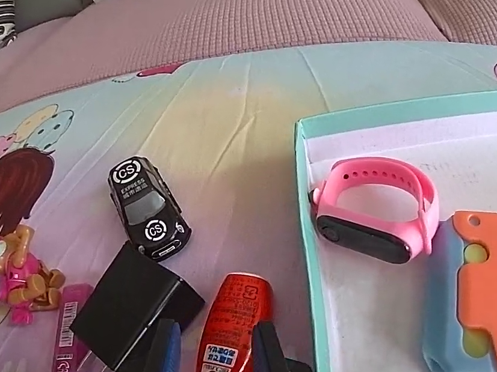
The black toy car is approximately 0.030 m in width.
